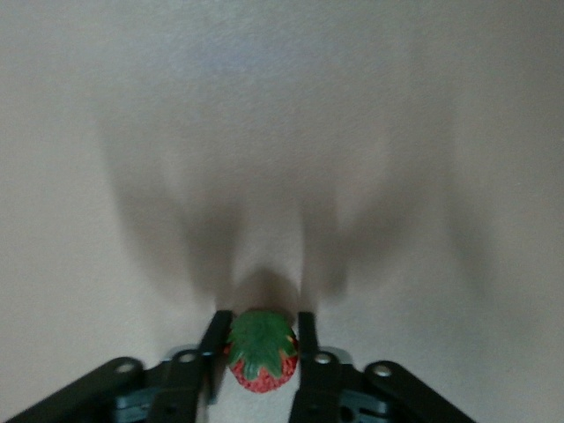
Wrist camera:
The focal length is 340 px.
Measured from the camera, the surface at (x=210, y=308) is 6.1 inches away.
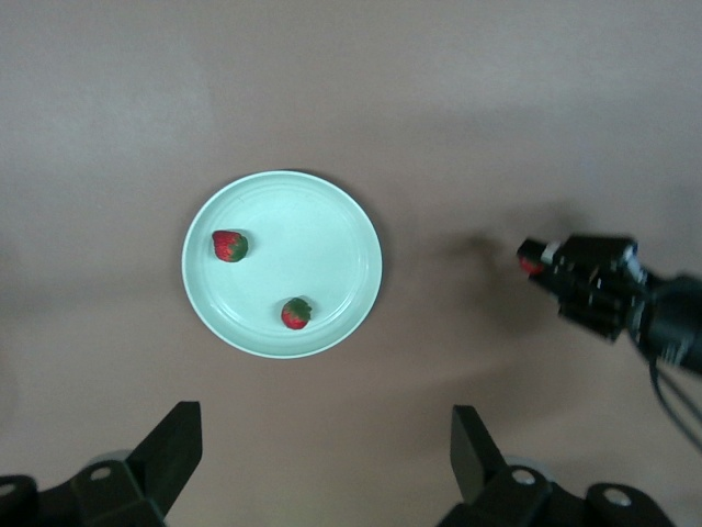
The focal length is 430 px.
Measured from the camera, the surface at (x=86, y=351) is 18.0 inches away.
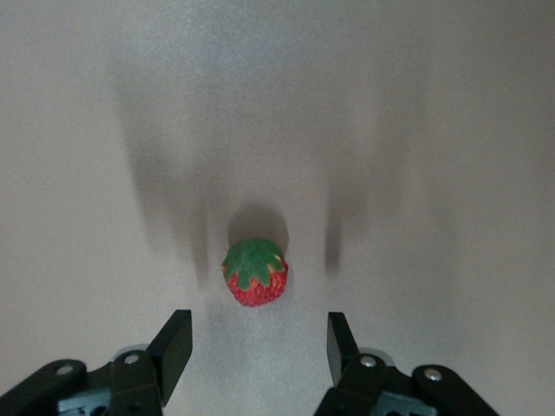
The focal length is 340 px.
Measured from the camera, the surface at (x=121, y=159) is 6.4 inches away.
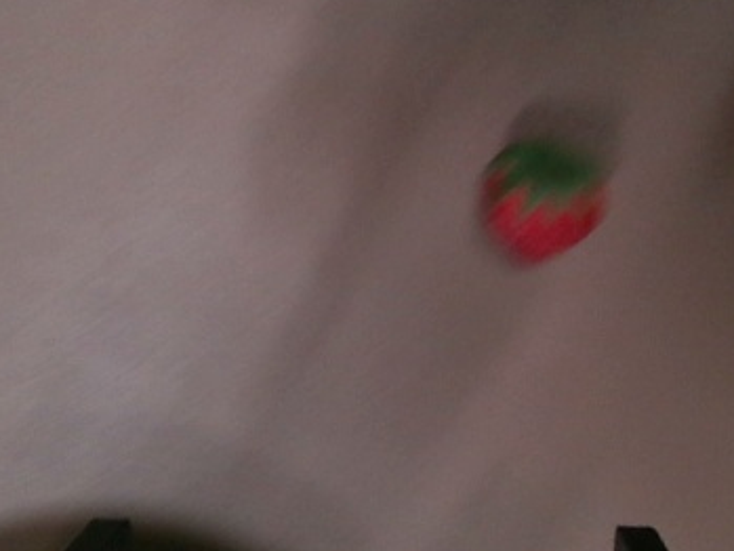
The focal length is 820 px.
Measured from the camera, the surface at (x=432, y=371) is 10.0 inches away.
